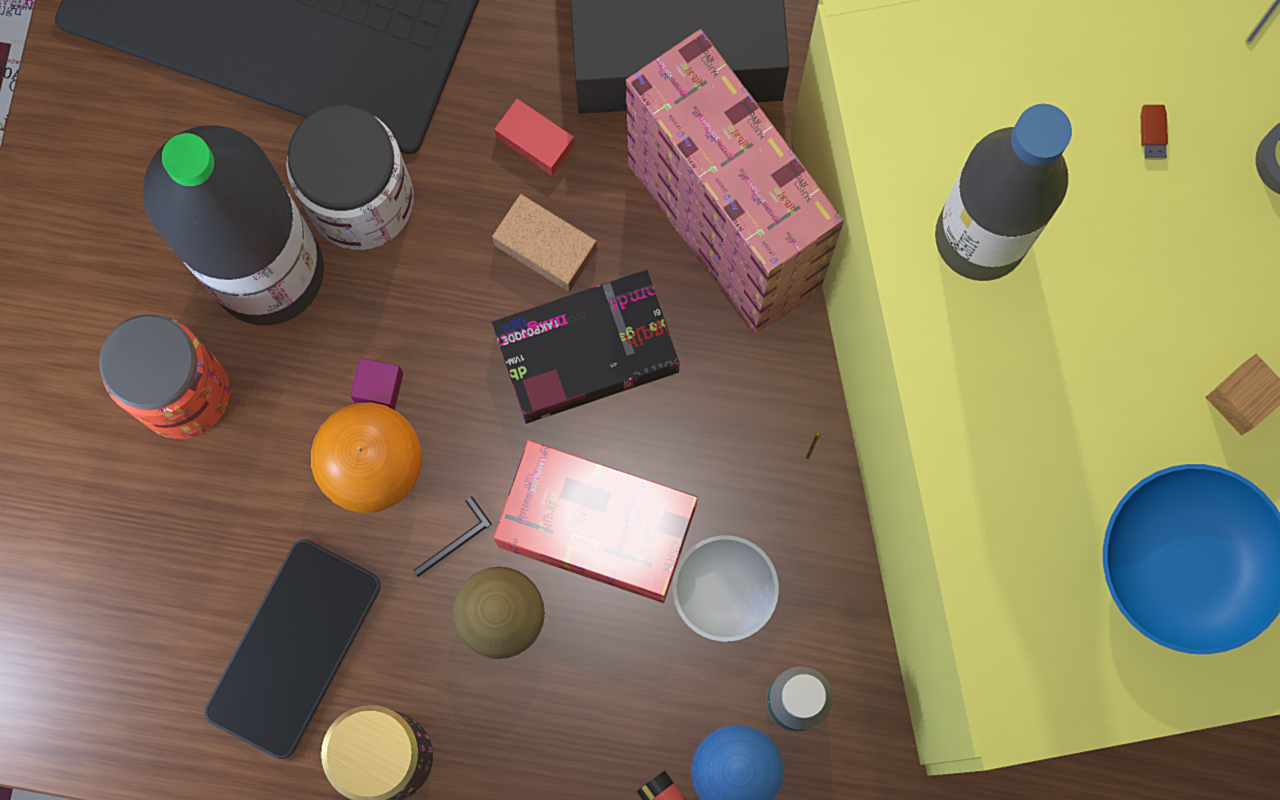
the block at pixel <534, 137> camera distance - 6 ft.
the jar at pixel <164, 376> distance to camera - 5 ft.
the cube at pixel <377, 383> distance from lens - 6 ft.
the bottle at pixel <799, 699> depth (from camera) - 5 ft.
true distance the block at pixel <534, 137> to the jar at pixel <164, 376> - 1 ft.
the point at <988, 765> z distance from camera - 5 ft.
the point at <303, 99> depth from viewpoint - 6 ft.
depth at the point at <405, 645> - 6 ft.
